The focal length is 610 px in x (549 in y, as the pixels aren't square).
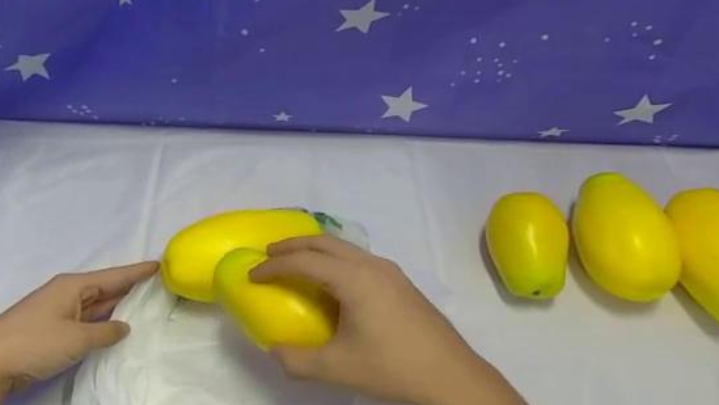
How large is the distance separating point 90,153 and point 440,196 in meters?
0.37

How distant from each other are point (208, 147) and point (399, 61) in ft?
0.75

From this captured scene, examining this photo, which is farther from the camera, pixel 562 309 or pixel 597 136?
pixel 597 136

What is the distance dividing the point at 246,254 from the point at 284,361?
0.327 feet

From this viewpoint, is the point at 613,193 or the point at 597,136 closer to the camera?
the point at 613,193

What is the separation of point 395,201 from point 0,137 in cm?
42.8

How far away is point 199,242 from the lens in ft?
1.64

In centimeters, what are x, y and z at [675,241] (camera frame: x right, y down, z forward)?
(26.9, 3.7, 57.3)

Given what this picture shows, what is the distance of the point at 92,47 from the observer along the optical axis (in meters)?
0.58

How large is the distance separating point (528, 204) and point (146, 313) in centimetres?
35.4

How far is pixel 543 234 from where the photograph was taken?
56.5 cm

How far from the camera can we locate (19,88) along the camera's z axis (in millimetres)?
616

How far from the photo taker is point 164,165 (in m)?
0.64

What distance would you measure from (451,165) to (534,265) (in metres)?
0.17

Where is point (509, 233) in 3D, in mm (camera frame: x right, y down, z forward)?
(131, 30, 572)

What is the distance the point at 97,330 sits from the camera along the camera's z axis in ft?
1.42

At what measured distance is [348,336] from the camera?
36.2cm

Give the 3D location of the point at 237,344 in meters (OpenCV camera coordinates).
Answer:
(-0.103, 0.132, 0.511)

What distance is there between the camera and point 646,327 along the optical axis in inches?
22.76

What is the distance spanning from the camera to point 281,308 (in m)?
0.40
